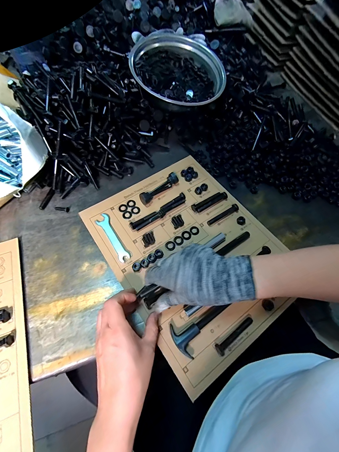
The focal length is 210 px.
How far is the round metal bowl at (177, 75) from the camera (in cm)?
50.2
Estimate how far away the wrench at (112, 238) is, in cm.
41.2
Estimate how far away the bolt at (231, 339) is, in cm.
33.0
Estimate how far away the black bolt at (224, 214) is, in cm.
43.5
